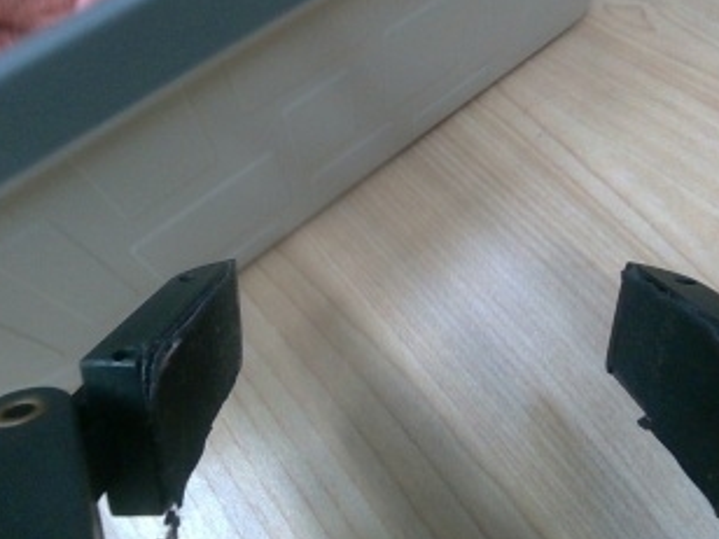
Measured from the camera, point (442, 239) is 15.1 cm away.
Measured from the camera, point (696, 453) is 7.3 cm away.
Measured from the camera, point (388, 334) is 13.9 cm away.
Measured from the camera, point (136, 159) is 9.7 cm away.
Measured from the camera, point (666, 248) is 14.2 cm away.
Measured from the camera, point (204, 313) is 8.0 cm away.
